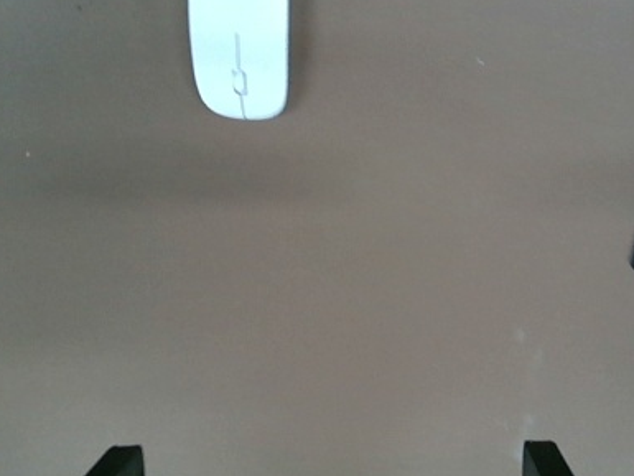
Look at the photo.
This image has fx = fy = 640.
[request] Let me know the depth of the mouse located at (239, 46).
[reply] 0.391 m
[request] Looking at this photo, what's the depth of the spot at (514, 435)?
[reply] 0.535 m
[request] Give the depth of the spot at (56, 119) relative to the camera.
[reply] 0.436 m
[request] Work out how far the spot at (366, 297) is from the camera's viewpoint.
[reply] 0.482 m
